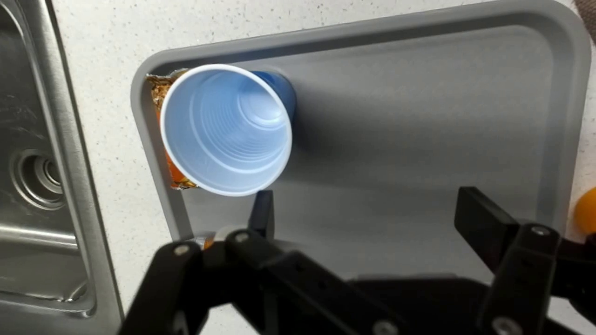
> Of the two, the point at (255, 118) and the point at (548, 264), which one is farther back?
My answer is the point at (255, 118).
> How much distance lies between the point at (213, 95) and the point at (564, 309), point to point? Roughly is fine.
413 millimeters
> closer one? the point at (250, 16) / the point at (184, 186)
Looks like the point at (250, 16).
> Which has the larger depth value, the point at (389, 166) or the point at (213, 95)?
Farther: the point at (389, 166)
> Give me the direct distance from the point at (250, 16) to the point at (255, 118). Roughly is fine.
That's roughly 92 millimeters.
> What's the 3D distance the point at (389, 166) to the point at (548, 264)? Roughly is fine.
Around 244 millimeters.
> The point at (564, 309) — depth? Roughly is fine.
Around 359 millimeters.
